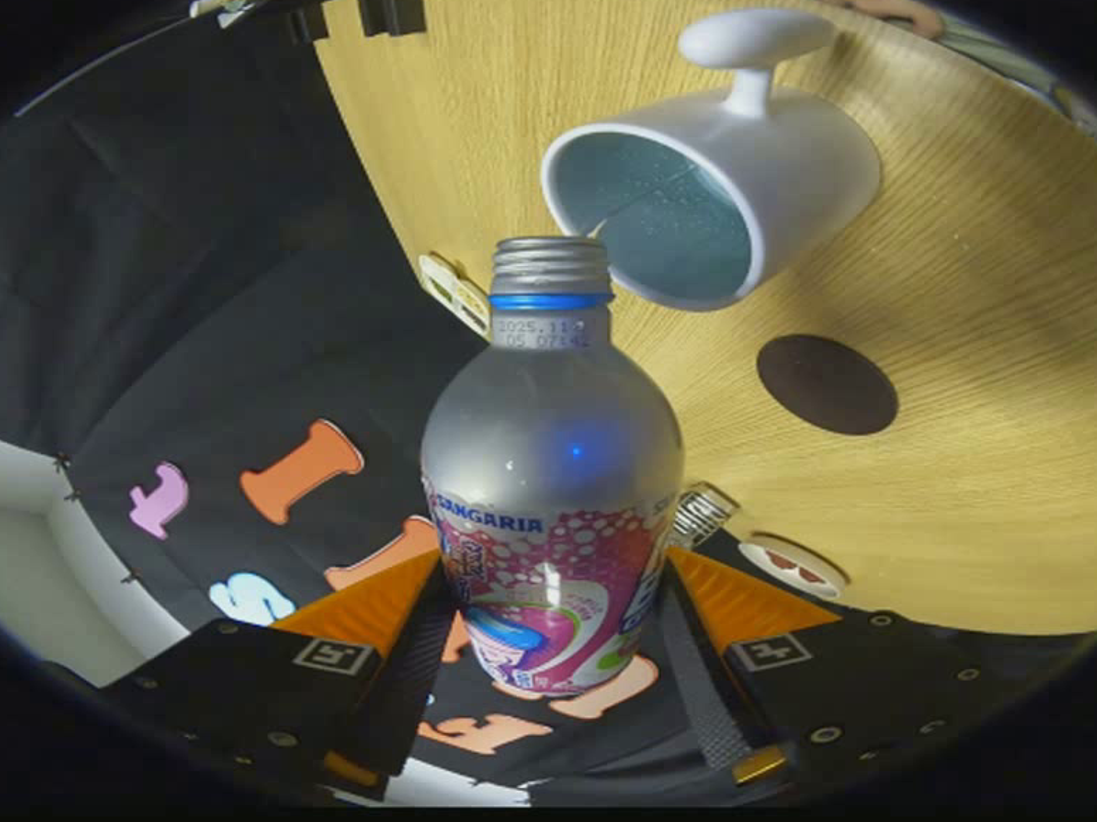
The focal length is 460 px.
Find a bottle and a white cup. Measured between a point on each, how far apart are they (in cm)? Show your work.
Bottle: pixel (549, 443), depth ≈ 9.0 cm
White cup: pixel (763, 160), depth ≈ 7.8 cm
Gap in the image plane ≈ 8.2 cm
Depth gap = 9.0 − 7.8 = 1.2 cm
Distance = √(gap in the image plane² + depth gap²) = √(8.2² + 1.2²) = 8.3 cm
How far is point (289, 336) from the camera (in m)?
0.61
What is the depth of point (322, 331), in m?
0.62
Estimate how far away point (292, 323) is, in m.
0.61
